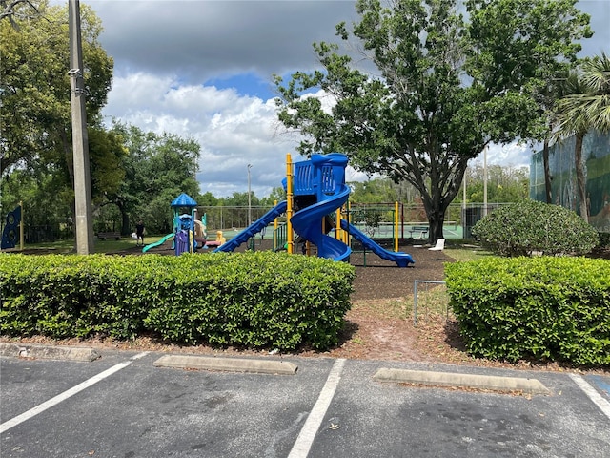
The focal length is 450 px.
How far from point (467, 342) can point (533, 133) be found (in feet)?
53.1

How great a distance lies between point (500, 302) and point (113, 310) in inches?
177

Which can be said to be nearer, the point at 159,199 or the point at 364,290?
the point at 364,290

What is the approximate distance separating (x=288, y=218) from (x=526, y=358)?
6.11 meters

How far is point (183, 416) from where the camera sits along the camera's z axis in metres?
3.66

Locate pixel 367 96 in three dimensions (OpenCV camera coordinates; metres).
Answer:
(2.80, -5.93, 20.08)

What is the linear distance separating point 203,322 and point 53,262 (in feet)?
7.67

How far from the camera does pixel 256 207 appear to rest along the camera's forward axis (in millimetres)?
32594

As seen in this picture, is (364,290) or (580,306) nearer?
(580,306)

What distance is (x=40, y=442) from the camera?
3.28 meters

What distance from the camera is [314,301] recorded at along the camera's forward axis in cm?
491

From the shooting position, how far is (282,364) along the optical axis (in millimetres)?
4613

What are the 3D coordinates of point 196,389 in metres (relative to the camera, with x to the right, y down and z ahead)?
(-1.02, 1.51, 4.20)

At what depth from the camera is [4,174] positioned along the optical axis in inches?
899

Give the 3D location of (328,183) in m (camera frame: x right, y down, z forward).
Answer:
(0.53, -1.02, 10.09)

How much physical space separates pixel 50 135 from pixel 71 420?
18779 mm

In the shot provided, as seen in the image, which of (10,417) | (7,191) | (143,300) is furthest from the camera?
(7,191)

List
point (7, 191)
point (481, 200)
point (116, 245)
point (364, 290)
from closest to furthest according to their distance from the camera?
point (364, 290) < point (116, 245) < point (7, 191) < point (481, 200)

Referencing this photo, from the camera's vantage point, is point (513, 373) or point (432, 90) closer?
point (513, 373)

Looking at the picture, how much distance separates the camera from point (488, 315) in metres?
4.71

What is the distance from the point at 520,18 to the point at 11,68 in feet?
67.2

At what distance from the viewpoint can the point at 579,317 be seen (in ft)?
14.8

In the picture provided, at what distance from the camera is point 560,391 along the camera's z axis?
4.07 metres
